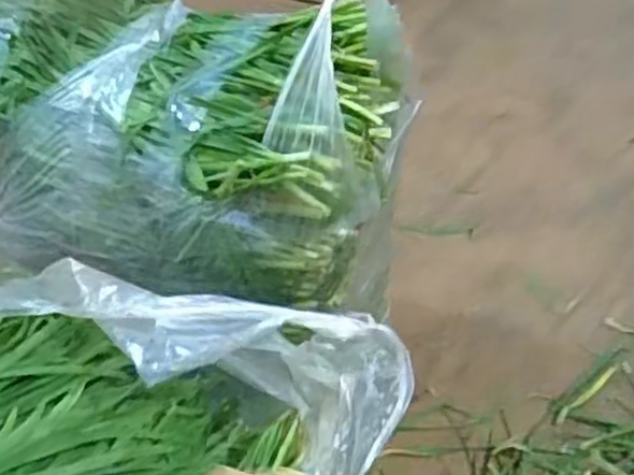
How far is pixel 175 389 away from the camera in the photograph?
709mm

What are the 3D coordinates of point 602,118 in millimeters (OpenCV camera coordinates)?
(755, -316, 2122)

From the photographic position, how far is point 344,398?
61.8cm

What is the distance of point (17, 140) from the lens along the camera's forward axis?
809mm

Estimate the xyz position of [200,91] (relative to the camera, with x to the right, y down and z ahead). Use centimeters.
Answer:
(-11.2, -14.0, 74.2)

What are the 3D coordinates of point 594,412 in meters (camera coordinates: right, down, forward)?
(0.424, 0.267, 1.221)

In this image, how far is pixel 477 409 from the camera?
1.217m

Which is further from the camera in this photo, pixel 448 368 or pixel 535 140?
pixel 535 140

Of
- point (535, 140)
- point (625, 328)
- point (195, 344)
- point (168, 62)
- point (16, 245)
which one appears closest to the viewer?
point (195, 344)

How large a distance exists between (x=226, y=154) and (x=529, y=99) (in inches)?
55.91

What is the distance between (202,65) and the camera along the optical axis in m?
0.774

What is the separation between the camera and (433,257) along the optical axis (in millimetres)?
1517

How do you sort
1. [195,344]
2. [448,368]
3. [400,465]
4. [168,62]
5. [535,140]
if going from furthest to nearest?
[535,140] → [448,368] → [400,465] → [168,62] → [195,344]

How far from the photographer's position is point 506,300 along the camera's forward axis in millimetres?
1436

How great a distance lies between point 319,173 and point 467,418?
25.98 inches

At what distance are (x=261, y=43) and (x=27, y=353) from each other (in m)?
0.378

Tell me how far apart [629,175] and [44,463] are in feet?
5.425

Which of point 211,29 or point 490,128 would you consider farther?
point 490,128

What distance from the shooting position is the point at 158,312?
25.67 inches

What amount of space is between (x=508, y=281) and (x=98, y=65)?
3.073 ft

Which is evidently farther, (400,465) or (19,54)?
(400,465)

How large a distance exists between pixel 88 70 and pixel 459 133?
118.4 centimetres

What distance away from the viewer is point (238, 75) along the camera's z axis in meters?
0.757
